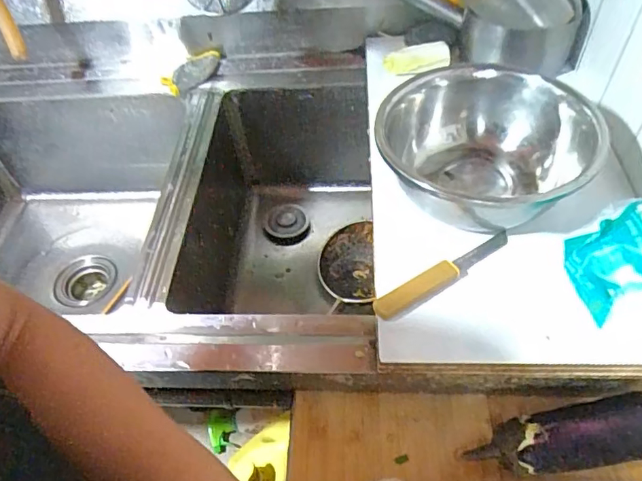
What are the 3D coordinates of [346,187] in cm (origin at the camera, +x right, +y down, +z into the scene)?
(4.8, -10.1, 98.2)

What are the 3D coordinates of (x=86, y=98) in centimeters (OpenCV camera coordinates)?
(-41.2, -24.7, 88.2)

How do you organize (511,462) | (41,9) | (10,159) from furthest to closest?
(10,159) → (41,9) → (511,462)

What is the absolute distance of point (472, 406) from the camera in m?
0.516

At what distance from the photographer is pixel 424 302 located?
0.503 metres

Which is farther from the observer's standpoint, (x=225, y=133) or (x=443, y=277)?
(x=225, y=133)

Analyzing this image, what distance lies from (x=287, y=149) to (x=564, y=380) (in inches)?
26.21

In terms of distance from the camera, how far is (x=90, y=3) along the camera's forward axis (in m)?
0.862

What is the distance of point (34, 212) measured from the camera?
3.330ft

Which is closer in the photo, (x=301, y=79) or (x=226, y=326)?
(x=226, y=326)

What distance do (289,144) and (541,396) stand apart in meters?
0.642

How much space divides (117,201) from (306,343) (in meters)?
0.675

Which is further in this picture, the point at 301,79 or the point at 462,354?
the point at 301,79

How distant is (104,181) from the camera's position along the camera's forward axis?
1003 millimetres

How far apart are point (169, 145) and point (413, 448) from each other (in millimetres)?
704

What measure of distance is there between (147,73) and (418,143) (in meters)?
0.561

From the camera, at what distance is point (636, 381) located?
1.570 ft

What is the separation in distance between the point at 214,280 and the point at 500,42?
0.593 m

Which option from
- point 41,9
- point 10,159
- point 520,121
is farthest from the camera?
point 10,159

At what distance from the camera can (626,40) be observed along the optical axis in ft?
2.019

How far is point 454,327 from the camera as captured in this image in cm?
49.0

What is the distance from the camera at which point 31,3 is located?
0.850 metres

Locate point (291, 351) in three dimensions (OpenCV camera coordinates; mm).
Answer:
(-31, 116, 512)
